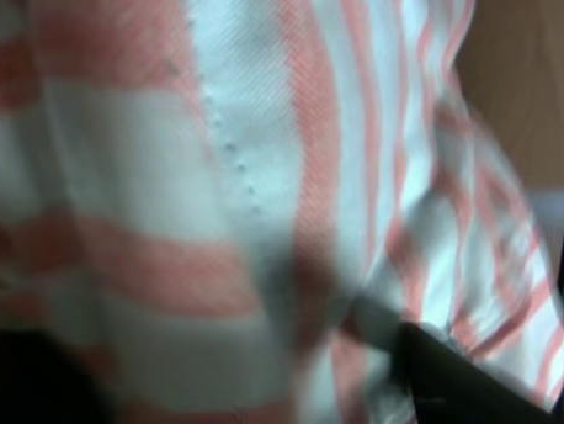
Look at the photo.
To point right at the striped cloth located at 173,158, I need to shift 0.5 inches to the left and 2.0 inches up.
